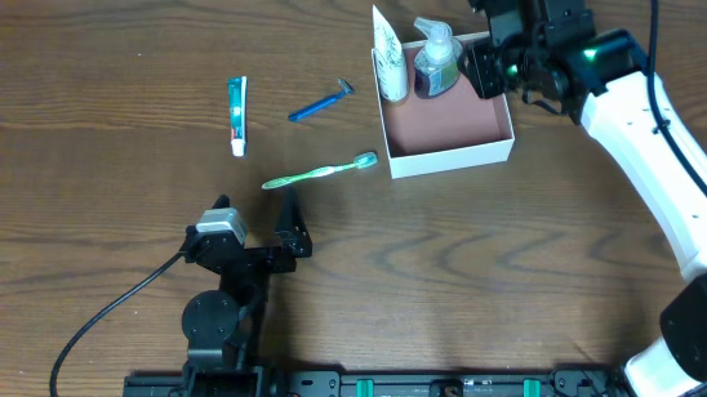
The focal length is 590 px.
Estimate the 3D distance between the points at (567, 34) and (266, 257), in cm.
41.4
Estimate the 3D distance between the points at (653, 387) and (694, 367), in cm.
17.6
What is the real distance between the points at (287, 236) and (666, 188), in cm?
42.6
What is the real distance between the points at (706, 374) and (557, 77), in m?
0.274
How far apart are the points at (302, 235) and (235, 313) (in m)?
0.164
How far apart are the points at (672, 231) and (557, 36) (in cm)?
21.6
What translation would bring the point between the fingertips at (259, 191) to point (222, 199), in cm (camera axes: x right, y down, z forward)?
-4.8, 1.0, -0.2
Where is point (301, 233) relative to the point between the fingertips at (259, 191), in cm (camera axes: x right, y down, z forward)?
5.7, 5.3, -2.0
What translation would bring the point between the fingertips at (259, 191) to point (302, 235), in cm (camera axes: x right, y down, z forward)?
5.9, 5.4, -2.2
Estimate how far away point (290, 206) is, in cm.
72.1
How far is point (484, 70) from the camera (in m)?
0.682
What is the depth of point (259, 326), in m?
0.682
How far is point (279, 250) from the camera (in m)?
0.693
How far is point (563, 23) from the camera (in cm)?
57.3
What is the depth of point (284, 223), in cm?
70.0
